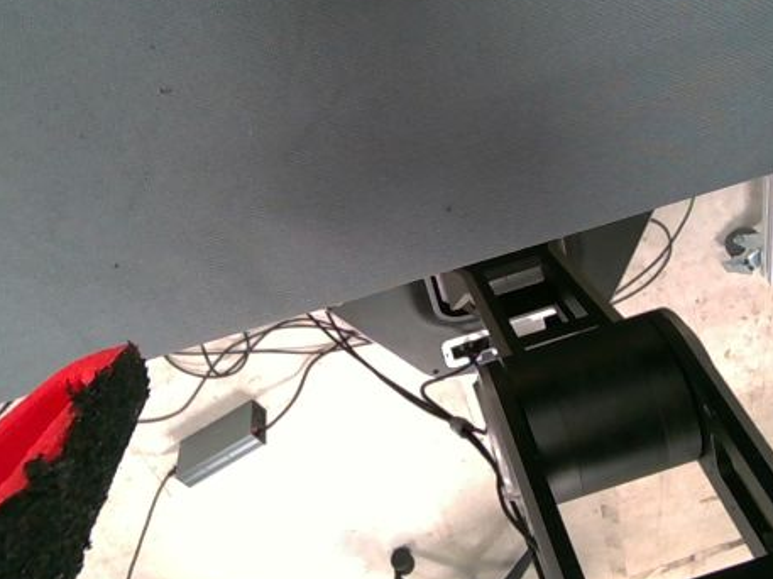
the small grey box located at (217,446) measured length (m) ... 0.230
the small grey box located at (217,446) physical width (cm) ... 9.6
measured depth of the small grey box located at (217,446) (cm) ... 139.7
